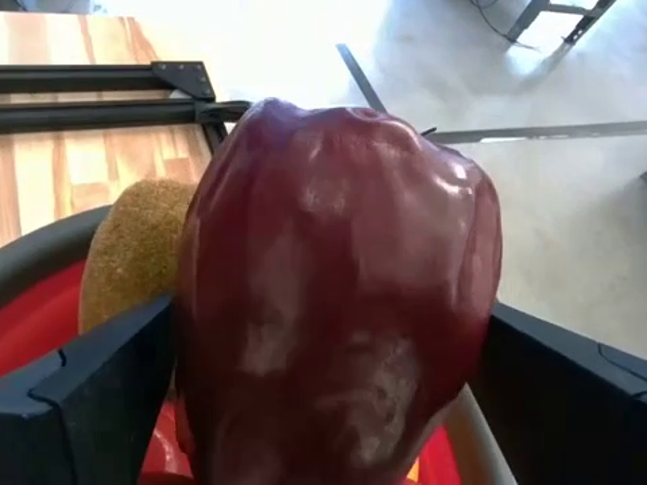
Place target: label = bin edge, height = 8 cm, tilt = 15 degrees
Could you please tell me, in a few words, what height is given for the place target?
8 cm
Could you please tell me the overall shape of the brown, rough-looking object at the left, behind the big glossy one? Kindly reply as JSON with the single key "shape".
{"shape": "rounded"}
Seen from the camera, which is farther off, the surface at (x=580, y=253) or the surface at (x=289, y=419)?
surface at (x=580, y=253)
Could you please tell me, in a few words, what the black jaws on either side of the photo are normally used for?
Gripping and picking up objects
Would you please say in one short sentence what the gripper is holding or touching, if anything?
The gripper is holding a glossy, dark maroon object that looks like a toy fruit.
